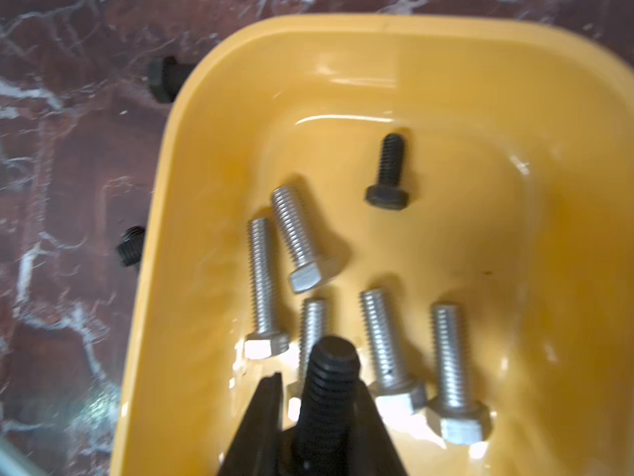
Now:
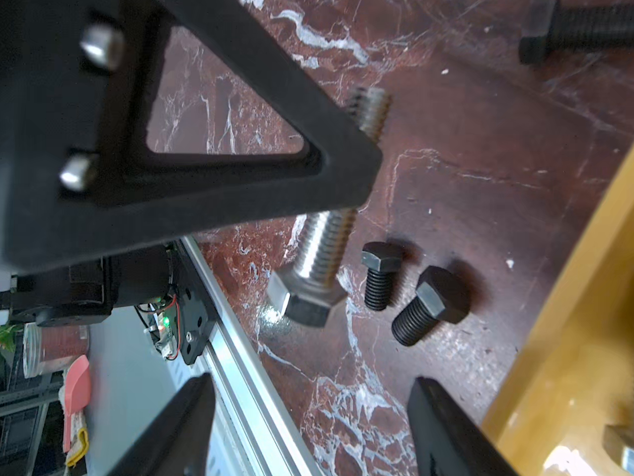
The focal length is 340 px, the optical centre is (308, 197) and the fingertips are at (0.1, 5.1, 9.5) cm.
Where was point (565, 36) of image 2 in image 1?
[176, 84]
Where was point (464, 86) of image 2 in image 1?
[138, 123]
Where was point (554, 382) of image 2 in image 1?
[217, 322]
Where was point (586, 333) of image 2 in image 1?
[225, 280]
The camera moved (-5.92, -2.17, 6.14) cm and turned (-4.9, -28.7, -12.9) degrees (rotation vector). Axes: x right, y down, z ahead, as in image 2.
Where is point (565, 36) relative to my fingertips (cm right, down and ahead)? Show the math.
In image 1: (176, 84)
Lens distortion: small
Corrected for the turn = (176, 84) rotated by (4.9, 28.7, 12.9) degrees = (381, 49)
Parallax in x = 381 − 565 = -184 px
Pixels from centre = 381 − 308 = 73 px
Depth = (focal length × move right − pixels from centre × move ahead) / parallax = (340 × (-5.92) − 73 × 6.14) / (-184) = (-2012.8 − 448.22) / (-184) = -2461.02 / (-184) = 13.4 cm
Right of the camera ≈ 10.2 cm
Down from the camera ≈ -5.9 cm
Offset = (right, down, depth) − fingertips = (10.2, -5.9, 13.4) − (0.1, 5.1, 9.5) = (10.1, -11.0, 3.9) cm
Would the fingertips close on that exact spot? no
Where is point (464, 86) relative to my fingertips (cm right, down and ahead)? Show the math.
In image 1: (138, 123)
Lens distortion: small
Corrected for the turn = (138, 123) rotated by (4.9, 28.7, 12.9) degrees = (340, 85)
Parallax in x = 340 − 464 = -124 px
Pixels from centre = 340 − 308 = 32 px
Depth = (focal length × move right − pixels from centre × move ahead) / parallax = (340 × (-5.92) − 32 × 6.14) / (-124) = (-2012.8 − 196.48) / (-124) = -2209.28 / (-124) = 17.8 cm
Right of the camera ≈ 8.2 cm
Down from the camera ≈ -5.4 cm
Offset = (right, down, depth) − fingertips = (8.2, -5.4, 17.8) − (0.1, 5.1, 9.5) = (8.1, -10.5, 8.3) cm
Would the fingertips close on that exact spot? no
